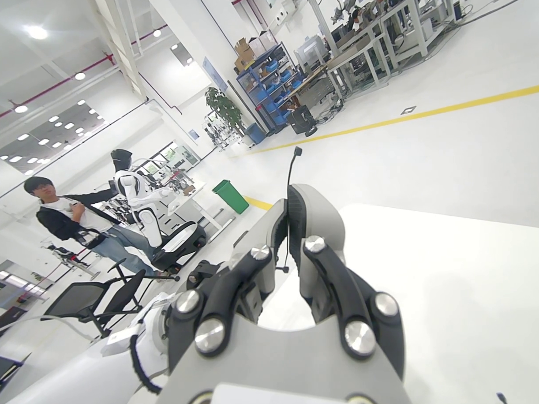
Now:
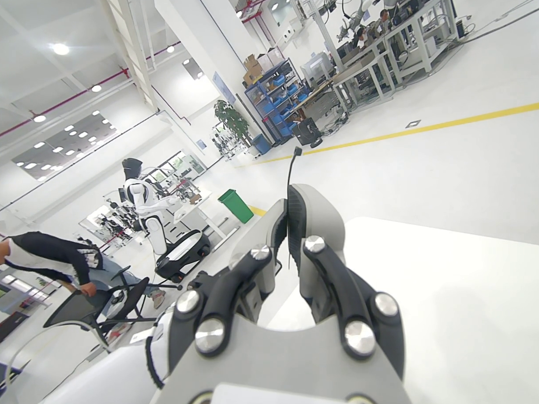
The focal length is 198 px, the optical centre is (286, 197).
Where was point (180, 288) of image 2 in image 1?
[177, 279]
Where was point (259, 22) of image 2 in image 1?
[249, 3]
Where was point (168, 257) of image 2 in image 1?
[164, 249]
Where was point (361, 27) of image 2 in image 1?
[356, 8]
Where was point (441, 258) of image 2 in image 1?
[434, 242]
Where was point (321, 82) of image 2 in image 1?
[315, 68]
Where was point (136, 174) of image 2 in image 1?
[126, 166]
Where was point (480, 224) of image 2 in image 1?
[473, 209]
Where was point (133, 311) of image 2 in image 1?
[131, 302]
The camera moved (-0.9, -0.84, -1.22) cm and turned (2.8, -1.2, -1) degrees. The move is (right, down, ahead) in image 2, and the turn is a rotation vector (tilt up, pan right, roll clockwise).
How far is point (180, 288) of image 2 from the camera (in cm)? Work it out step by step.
In image 1: (177, 279)
Lens distortion: small
Corrected for the turn = (177, 279) rotated by (-2.8, 1.2, 1) degrees = (179, 288)
Parallax in x = 179 - 180 = -1 px, too small to triangulate
Estimated depth ≈ 243.9 cm
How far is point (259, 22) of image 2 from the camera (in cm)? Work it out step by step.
In image 1: (249, 3)
Lens distortion: small
Corrected for the turn = (249, 3) rotated by (-2.8, 1.2, 1) degrees = (258, 21)
Parallax in x = 258 - 259 = -1 px, too small to triangulate
Estimated depth ≈ 623.4 cm
